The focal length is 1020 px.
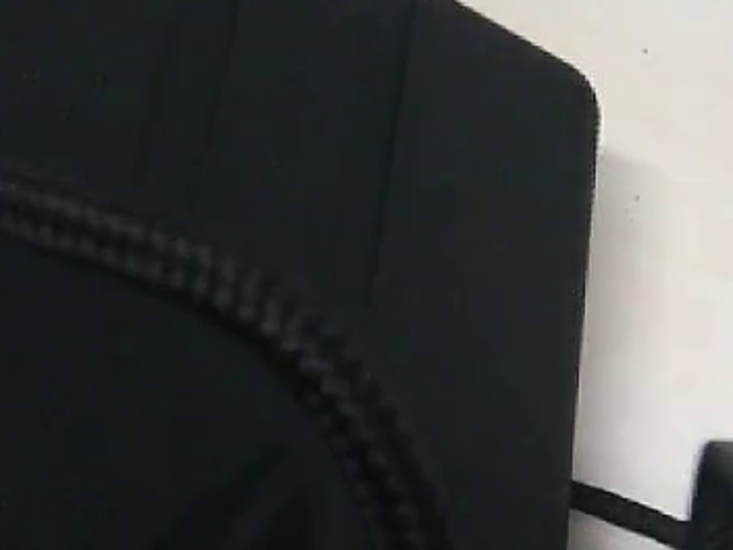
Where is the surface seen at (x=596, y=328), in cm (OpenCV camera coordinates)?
(6.2, 1.4, 27.2)

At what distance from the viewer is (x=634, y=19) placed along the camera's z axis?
0.993 ft

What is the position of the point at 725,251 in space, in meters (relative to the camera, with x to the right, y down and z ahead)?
(0.096, -0.006, 0.268)

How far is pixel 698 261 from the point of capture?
0.269 meters

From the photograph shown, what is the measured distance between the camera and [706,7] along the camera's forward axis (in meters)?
0.296

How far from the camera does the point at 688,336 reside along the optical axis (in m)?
0.263

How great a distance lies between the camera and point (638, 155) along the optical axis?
0.940ft

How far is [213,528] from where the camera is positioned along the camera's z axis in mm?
96

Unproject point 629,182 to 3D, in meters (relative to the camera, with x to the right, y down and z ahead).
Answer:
(0.074, -0.026, 0.284)

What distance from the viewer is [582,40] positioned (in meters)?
0.306

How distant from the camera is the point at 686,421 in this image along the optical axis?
25.5cm

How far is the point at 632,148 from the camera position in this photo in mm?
288
